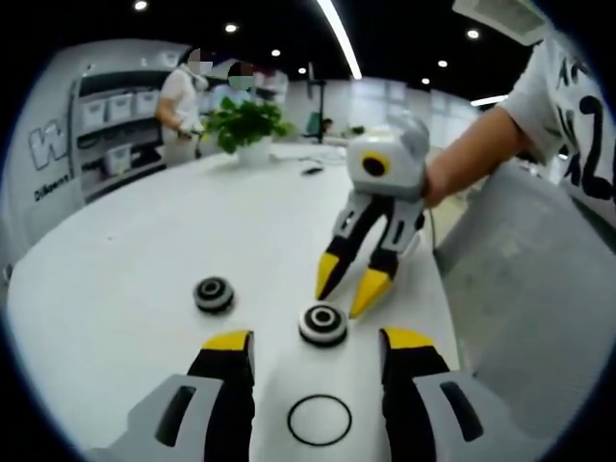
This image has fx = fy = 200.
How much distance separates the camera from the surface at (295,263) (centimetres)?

about 25.5cm

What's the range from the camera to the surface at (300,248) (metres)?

about 0.284m

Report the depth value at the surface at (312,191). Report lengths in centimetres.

about 51.2cm

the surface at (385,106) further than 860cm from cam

no

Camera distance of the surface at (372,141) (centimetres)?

about 16.0cm

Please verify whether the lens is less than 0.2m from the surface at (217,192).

no

